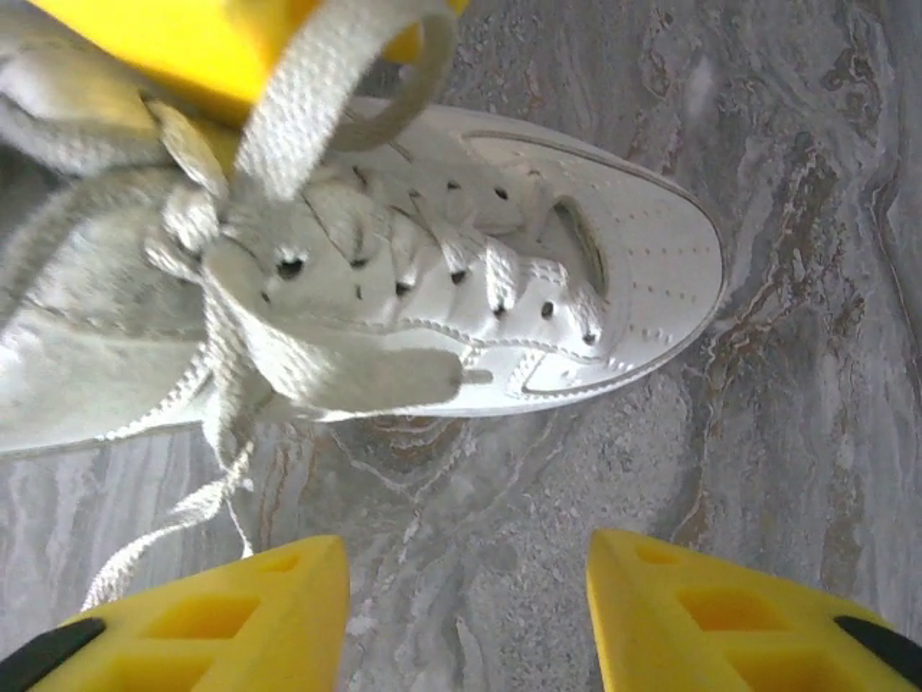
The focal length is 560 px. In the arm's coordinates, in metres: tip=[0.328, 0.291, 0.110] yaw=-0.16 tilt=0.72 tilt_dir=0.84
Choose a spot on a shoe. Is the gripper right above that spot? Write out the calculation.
Shoe: pixel (350, 258)
Spot straight below the gripper: (342, 502)
Error right in the image: about -0.021 m
Error up in the image: about 0.049 m
Image right, in the arm's axes = (cos(yaw), sin(yaw)) = (cos(-0.16), sin(-0.16)) = (0.987, -0.159)
Image up, in the arm's axes = (-sin(yaw), cos(yaw)) = (0.159, 0.987)
Move = error right * image right + error up * image up = -0.021 * (0.987, -0.159) + 0.049 * (0.159, 0.987) = (-0.013, 0.052) m
Goal = tip + move = (0.328, 0.291) + (-0.013, 0.052) = (0.315, 0.343) m
Distance to move = sqrt((-0.013)^2 + 0.052^2) = 0.054 m
Lined up (within 0.02 m)? 0.054 >= 0.02, so no
